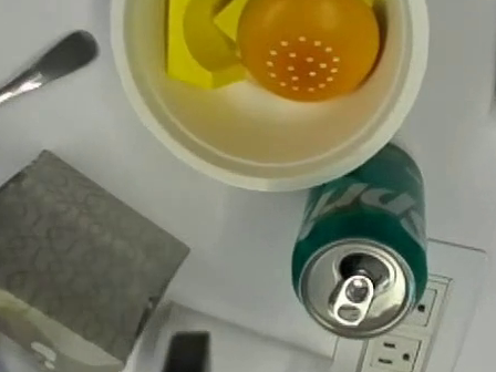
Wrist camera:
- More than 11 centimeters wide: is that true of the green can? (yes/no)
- no
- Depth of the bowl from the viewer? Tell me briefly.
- The depth of the bowl is 43.0 centimeters.
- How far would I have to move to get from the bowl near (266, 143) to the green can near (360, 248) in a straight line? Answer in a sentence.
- The vector from the bowl near (266, 143) to the green can near (360, 248) has a length of 10.1 centimeters.
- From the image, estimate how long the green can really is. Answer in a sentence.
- In real life, the green can is about 8.7 centimeters long.
